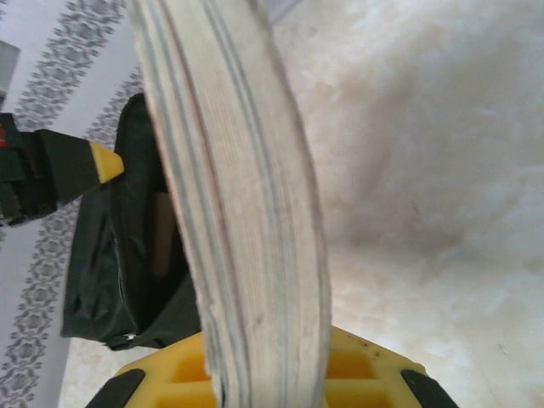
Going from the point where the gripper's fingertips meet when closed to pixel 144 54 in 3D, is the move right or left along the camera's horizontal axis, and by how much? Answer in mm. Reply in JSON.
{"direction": "left", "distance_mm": 20}

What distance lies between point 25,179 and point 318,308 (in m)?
0.25

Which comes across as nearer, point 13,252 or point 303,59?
point 303,59

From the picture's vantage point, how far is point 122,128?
0.31 metres

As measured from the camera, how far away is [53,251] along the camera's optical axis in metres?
0.82

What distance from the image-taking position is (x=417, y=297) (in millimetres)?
257

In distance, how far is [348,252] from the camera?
0.31 metres

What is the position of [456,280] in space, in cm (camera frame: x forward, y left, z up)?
(24.2, -13.5, -5.3)

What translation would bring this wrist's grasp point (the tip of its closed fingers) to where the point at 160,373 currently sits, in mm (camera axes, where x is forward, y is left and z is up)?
(-31, 22, 4)

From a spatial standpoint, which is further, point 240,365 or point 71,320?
point 71,320

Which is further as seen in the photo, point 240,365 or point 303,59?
point 303,59

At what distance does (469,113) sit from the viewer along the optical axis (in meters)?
0.27

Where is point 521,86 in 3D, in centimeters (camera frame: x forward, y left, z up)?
(25.0, -18.9, 9.2)

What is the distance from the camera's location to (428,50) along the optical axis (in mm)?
315

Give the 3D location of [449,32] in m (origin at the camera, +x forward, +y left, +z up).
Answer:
(0.306, -0.164, 0.162)

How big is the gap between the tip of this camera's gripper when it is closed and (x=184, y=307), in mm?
235

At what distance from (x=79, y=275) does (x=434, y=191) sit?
1.551 feet

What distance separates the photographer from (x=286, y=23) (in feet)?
1.66

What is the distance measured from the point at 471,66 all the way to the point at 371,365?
304 mm

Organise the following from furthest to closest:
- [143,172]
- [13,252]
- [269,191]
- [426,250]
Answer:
[13,252] > [143,172] > [426,250] > [269,191]

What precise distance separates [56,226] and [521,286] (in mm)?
958

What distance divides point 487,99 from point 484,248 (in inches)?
4.78

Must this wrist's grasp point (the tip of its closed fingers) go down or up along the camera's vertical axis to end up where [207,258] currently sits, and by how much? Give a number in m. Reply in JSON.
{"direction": "up", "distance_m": 0.027}

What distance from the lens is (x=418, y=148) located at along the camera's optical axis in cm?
29.4

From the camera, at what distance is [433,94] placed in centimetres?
29.9

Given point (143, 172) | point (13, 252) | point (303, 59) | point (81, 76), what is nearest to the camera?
point (143, 172)

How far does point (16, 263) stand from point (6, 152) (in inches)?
27.97
